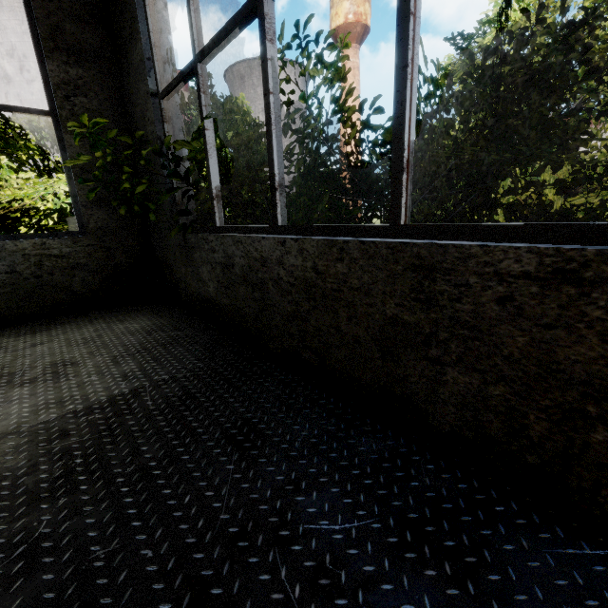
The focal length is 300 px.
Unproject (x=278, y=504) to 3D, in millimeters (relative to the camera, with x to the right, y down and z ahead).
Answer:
(-95, 756, 1145)

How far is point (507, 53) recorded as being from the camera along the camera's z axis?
12.9ft

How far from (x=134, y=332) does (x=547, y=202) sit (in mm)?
7137

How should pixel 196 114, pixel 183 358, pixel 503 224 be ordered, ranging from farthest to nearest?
pixel 196 114
pixel 183 358
pixel 503 224

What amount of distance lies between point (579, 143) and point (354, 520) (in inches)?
154

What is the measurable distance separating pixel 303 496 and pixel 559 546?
2.75 ft

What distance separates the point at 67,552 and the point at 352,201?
6.05 meters

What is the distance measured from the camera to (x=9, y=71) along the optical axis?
4997 cm

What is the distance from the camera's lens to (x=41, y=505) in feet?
3.89

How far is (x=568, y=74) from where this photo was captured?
3502 millimetres

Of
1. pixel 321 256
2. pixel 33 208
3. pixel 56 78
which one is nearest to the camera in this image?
pixel 321 256

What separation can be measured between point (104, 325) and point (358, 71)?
234 feet

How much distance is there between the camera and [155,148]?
9.13ft

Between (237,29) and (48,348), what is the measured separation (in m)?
2.95

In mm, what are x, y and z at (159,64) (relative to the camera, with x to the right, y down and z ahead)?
(-1415, -2343, 2969)

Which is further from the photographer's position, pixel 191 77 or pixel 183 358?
pixel 191 77

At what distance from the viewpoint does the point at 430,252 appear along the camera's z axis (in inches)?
47.3

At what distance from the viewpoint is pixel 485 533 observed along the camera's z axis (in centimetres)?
101

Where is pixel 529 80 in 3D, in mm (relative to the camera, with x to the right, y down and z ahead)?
(2512, -2491, 3385)

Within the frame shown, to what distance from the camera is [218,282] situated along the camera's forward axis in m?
2.76

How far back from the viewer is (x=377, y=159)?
233 inches

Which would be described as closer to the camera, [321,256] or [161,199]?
[321,256]

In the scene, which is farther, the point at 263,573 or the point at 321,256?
the point at 321,256
